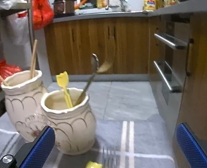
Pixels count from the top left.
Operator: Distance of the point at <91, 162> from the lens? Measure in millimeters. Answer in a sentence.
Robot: From where the picture was taken, the point at <91, 162> is about 218 mm away.
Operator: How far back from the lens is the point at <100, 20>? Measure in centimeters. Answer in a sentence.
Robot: Relative to the camera, the point at <100, 20> sits at a depth of 150.7 cm.
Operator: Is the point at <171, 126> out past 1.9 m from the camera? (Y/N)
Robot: N.
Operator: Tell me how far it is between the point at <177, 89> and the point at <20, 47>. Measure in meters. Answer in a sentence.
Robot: Measured point to point, the point at <177, 89> and the point at <20, 47> are 1.297 m apart.
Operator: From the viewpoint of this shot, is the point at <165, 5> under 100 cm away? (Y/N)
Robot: N.
